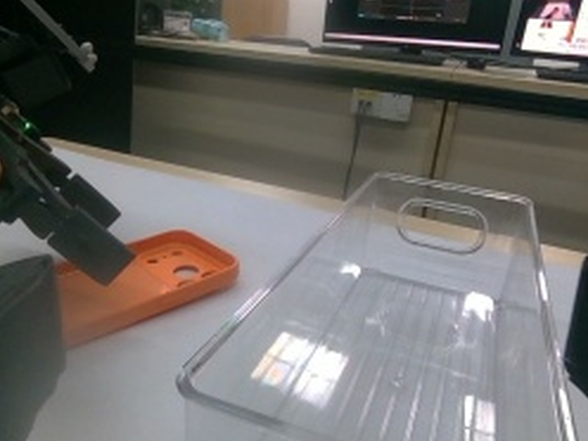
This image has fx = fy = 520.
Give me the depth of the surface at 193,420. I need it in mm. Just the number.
131

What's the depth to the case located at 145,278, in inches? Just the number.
13.0

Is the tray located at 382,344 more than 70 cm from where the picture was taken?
No.

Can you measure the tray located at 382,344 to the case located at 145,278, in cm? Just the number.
15.5

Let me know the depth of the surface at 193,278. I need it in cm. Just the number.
33.6

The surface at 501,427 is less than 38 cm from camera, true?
Yes.

